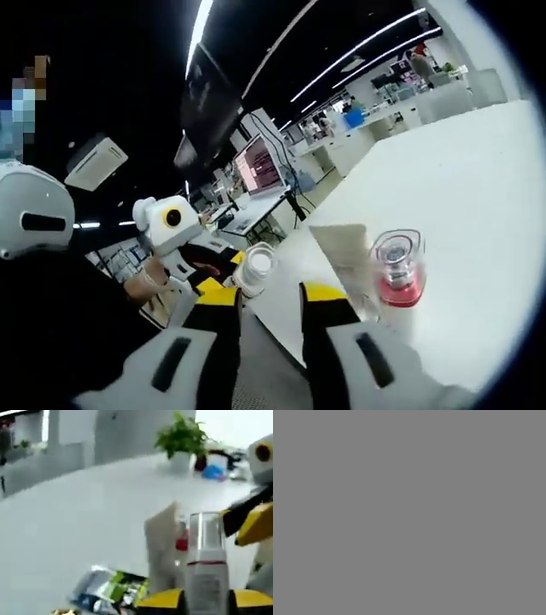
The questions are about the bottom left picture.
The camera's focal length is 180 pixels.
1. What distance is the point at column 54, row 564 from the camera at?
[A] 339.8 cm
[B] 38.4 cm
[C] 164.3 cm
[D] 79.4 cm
B
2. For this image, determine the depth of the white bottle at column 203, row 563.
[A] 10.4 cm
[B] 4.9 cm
A
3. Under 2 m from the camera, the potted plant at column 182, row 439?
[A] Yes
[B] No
A
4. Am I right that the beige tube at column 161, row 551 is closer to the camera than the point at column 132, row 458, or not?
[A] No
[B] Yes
B
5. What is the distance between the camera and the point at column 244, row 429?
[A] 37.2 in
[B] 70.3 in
B
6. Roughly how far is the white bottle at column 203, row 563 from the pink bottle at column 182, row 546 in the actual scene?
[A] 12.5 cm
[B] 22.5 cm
A
